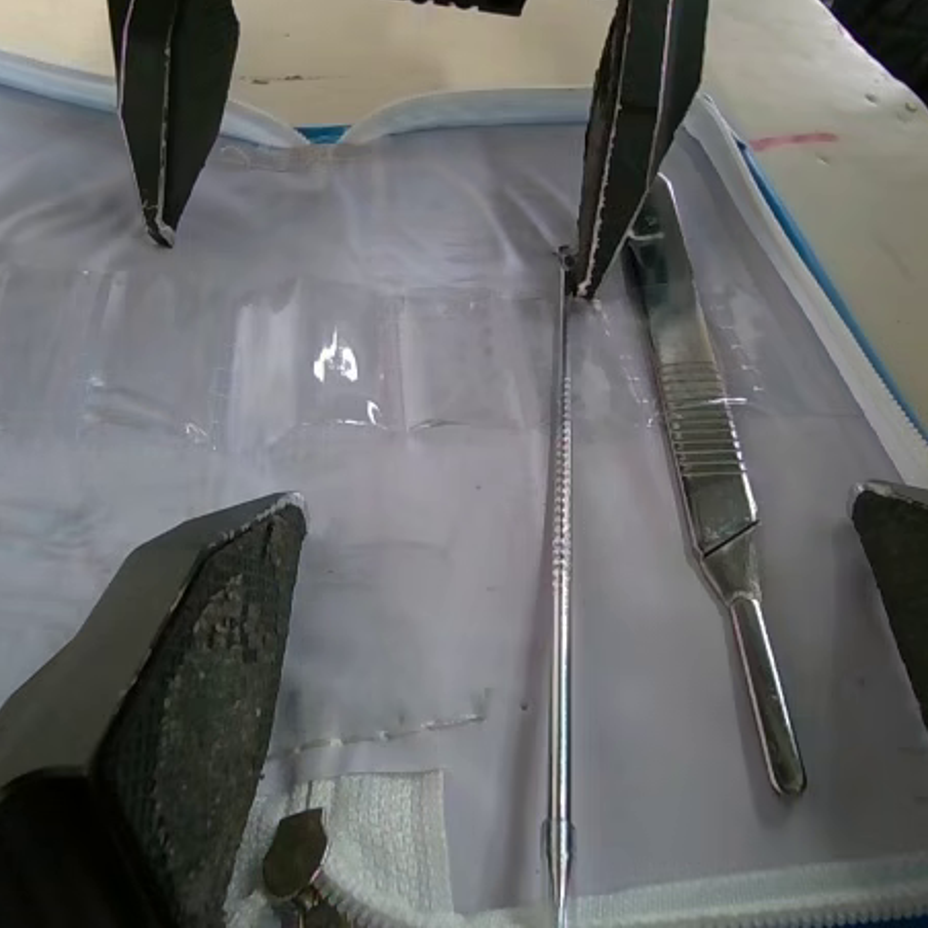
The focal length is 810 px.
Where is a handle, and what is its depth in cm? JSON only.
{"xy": [783, 762], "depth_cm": 8.3}
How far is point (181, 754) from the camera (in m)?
0.064
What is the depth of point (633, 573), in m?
0.096
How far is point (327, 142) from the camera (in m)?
0.159
